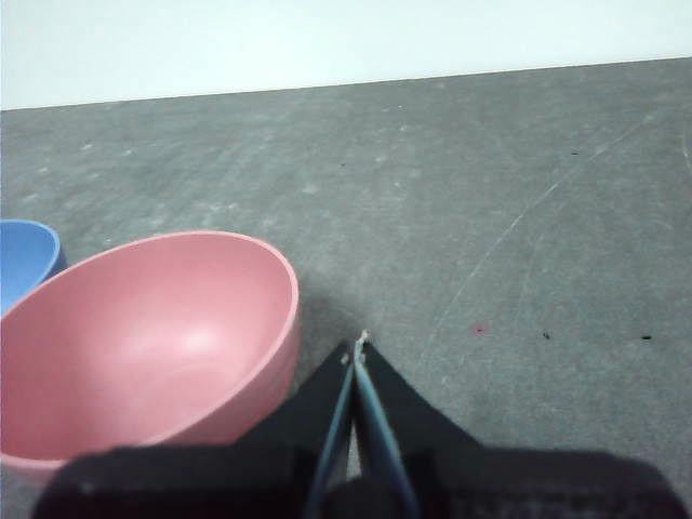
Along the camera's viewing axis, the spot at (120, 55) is 79.7 cm out.
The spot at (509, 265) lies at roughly 34.2 cm from the camera.
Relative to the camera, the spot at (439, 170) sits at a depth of 47.5 cm.
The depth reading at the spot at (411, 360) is 28.3 cm.
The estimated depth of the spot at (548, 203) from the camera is 39.9 cm.
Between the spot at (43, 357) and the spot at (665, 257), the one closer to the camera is the spot at (43, 357).
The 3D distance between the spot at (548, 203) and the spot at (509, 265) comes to 9.0 cm.
